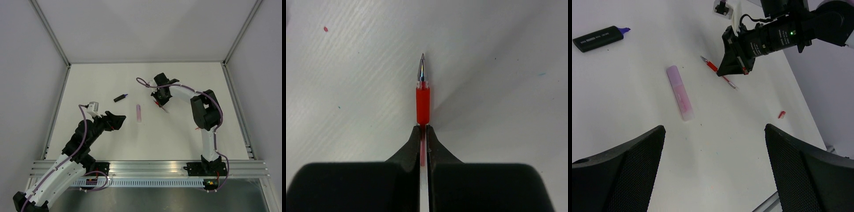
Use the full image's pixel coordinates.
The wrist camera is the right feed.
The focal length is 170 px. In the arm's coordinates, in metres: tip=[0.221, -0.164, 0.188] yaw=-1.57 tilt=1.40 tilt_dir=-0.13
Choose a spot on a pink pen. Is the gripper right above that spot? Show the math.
Pink pen: pixel (679, 93)
Spot straight below the gripper: (648, 160)
Error right in the image ~ 0.034 m
Error up in the image ~ 0.131 m
Image right, in the arm's axes = (cos(yaw), sin(yaw)) = (cos(-1.57), sin(-1.57)) = (0.001, -1.000)
Image up, in the arm's axes = (-sin(yaw), cos(yaw)) = (1.000, 0.001)
Move = error right * image right + error up * image up = 0.034 * (0.001, -1.000) + 0.131 * (1.000, 0.001) = (0.131, -0.034) m
New position = tip + move = (0.221, -0.164) + (0.131, -0.034) = (0.352, -0.198) m
Length of the move = sqrt(0.131**2 + (-0.034)**2) = 0.135 m
Lined up (within 0.02 m)? 0.135 >= 0.02, so no
